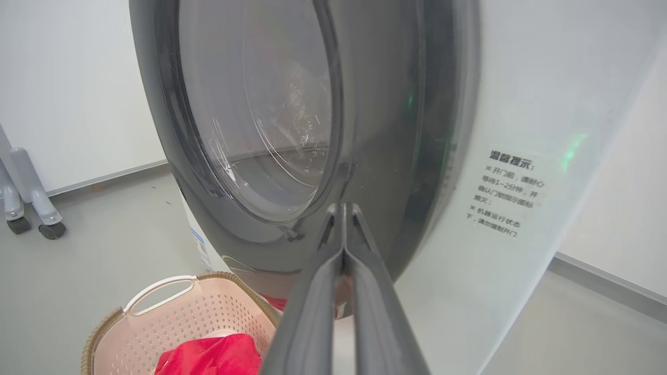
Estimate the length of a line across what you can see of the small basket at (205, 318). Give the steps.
Real size ≈ 21.9 cm
Opposite edges: (90, 336), (272, 308)
Size in pixels = √((272 − 90)² + (336 − 308)²) = 184 px
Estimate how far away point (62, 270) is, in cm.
55.6
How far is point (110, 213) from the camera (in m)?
0.79
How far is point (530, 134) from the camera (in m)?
0.12
